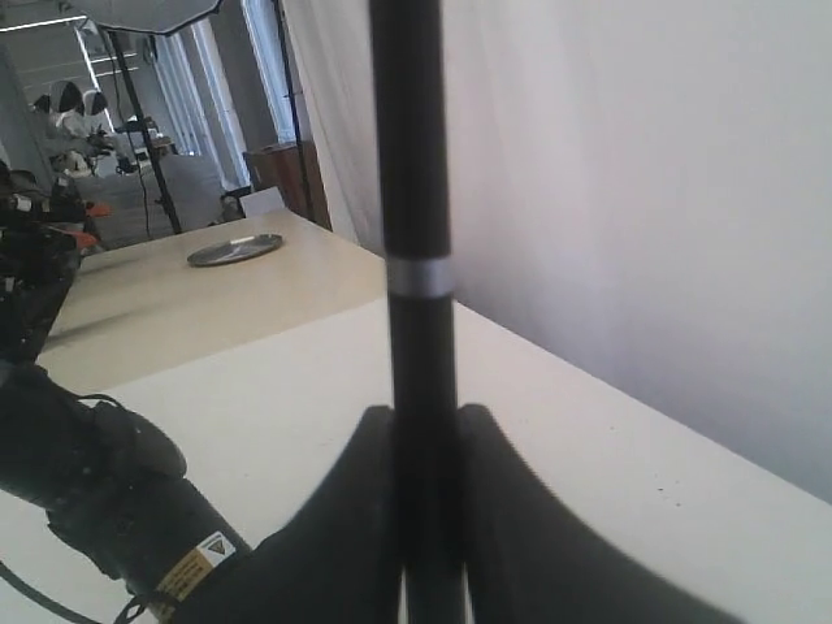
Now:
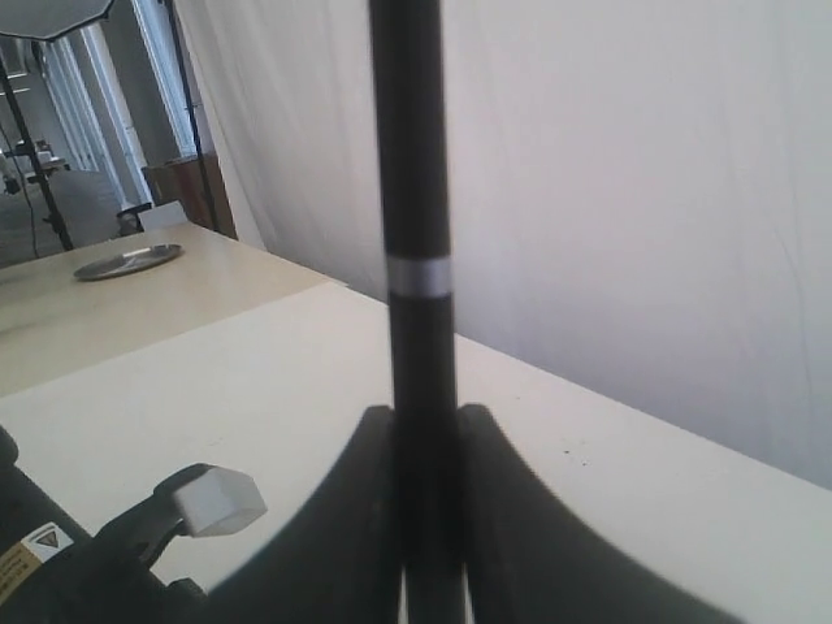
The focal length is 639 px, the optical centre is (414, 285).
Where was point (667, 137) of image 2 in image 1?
[779, 187]
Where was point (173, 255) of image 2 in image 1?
[275, 245]
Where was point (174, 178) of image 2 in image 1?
[273, 164]
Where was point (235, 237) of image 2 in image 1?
[330, 227]
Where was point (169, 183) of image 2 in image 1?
[268, 169]
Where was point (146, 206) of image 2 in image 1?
[246, 190]
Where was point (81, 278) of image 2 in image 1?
[192, 264]
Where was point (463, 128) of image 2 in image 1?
[566, 152]
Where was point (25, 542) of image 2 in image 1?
[200, 548]
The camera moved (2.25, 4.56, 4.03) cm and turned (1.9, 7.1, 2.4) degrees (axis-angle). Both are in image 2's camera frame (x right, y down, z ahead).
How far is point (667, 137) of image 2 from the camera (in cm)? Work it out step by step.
Same point in image 1: (779, 187)
Lens distortion: small
Without the rotation = (779, 187) rotated by (-1.9, -7.1, -2.4) degrees = (675, 201)
Shift in y = 201 - 137 = 64 px
Pixels from centre = 201 - 285 = -84 px
Depth = (focal length * move down - pixels from centre * move ahead) / shift = (639 * 4.56 - (-84) * 4.03) / 64 = (2913.84 - (-338.52)) / 64 = 3252.36 / 64 = 50.8 cm
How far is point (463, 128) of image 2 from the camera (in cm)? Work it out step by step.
Same point in image 1: (566, 152)
Lens distortion: small
Without the rotation = (566, 152) rotated by (-1.9, -7.1, -2.4) degrees = (479, 172)
Shift in y = 172 - 128 = 44 px
Pixels from centre = 172 - 285 = -113 px
Depth = (focal length * move down - pixels from centre * move ahead) / shift = (639 * 4.56 - (-113) * 4.03) / 44 = (2913.84 - (-455.39)) / 44 = 3369.23 / 44 = 76.6 cm
